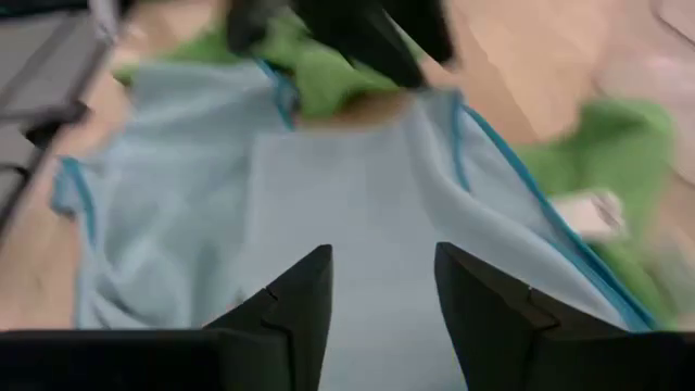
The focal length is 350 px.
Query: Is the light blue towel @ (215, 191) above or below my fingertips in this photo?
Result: Above.
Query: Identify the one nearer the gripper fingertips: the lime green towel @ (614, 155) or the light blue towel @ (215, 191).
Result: The light blue towel.
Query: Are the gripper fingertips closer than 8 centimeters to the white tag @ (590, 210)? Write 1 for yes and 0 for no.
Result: 0
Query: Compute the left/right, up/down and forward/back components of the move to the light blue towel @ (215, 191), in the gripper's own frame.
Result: Left: 10.4 centimeters, down: 2.6 centimeters, forward: 13.3 centimeters.
